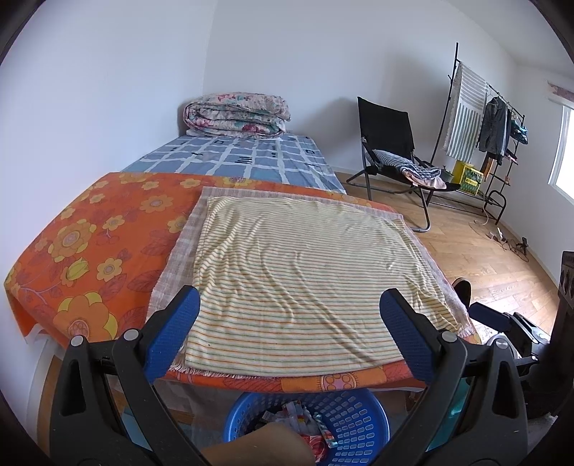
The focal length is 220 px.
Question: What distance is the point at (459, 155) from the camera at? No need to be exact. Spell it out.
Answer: One hundred fifty-six centimetres

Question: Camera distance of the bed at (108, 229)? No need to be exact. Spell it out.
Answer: Forty-two centimetres

